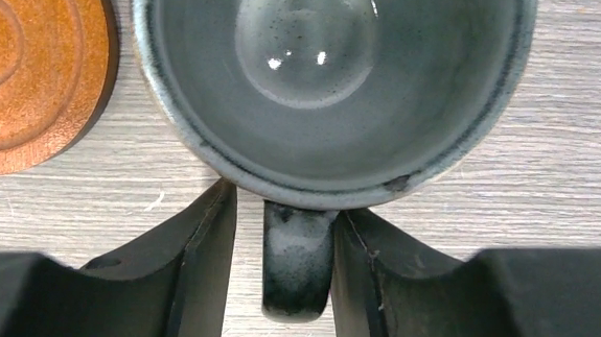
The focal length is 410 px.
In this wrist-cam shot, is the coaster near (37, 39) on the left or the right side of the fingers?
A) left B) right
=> A
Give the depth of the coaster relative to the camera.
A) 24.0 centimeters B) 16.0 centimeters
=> B
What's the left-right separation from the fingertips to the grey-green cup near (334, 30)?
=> 1.7 centimeters right
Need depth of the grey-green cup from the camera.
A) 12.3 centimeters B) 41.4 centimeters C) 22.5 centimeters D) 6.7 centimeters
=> A
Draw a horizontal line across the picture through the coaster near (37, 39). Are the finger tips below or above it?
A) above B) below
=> B
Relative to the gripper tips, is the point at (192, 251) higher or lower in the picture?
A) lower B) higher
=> A
